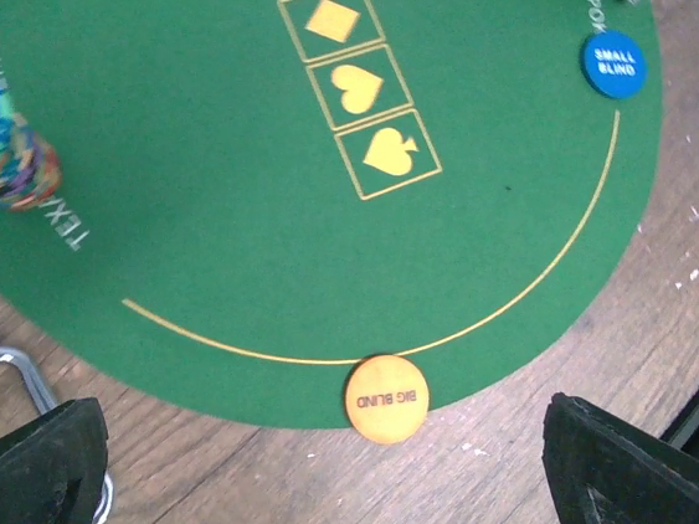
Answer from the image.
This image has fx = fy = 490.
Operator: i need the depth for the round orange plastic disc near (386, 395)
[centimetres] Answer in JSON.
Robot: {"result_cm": 27.4}
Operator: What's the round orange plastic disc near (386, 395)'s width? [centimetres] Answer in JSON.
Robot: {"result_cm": 4.9}
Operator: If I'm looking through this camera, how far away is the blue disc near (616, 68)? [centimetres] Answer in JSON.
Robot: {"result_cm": 33.3}
